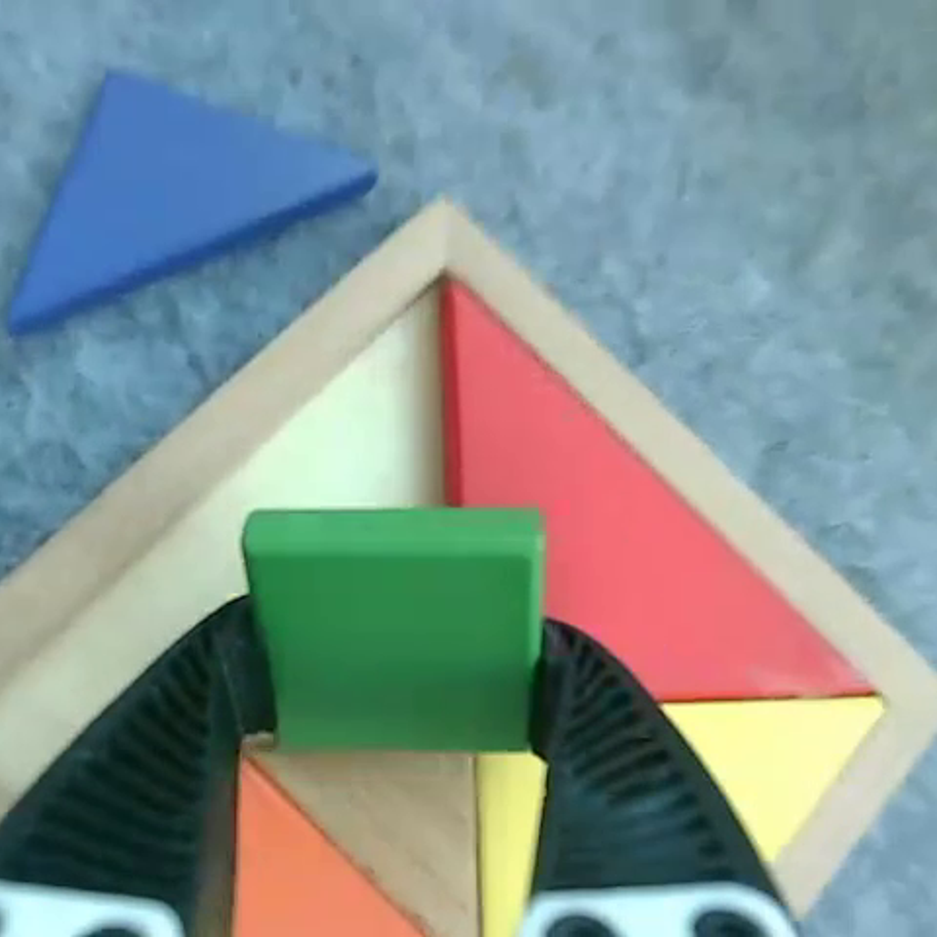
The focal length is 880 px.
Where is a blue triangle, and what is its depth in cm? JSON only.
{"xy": [159, 198], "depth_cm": 14.0}
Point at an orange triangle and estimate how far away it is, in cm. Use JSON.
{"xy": [297, 867], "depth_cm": 12.5}
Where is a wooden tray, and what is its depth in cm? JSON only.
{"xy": [147, 496], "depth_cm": 13.2}
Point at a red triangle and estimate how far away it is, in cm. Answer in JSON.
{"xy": [596, 526], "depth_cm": 14.1}
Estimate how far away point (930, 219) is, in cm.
17.5
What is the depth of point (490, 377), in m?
0.143
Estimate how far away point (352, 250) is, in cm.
15.4
